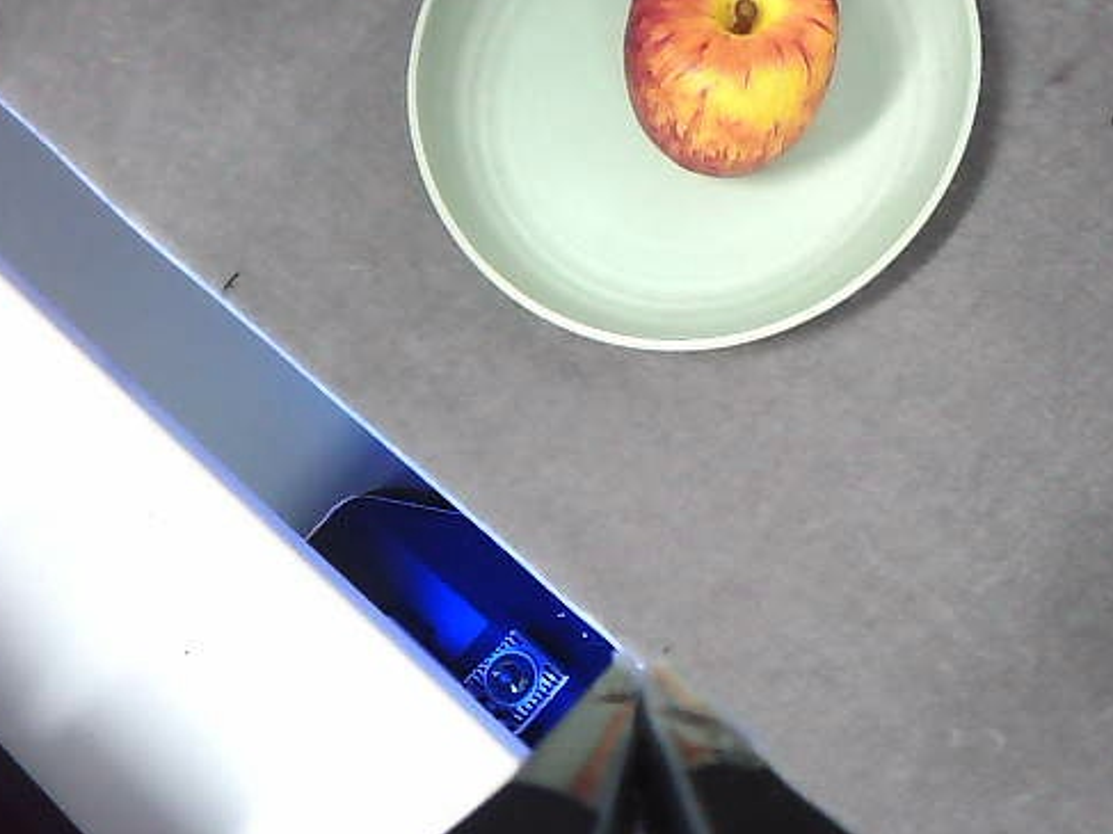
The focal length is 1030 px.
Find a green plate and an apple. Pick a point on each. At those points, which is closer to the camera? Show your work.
Green plate: at (558, 174), depth ~ 38.9 cm
Apple: at (727, 53), depth ~ 31.1 cm
Compare the depths: 31.1 < 38.9
Closer to the camera: apple
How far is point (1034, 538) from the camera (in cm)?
35.2
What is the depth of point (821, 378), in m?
0.369
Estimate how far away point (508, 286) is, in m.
0.365
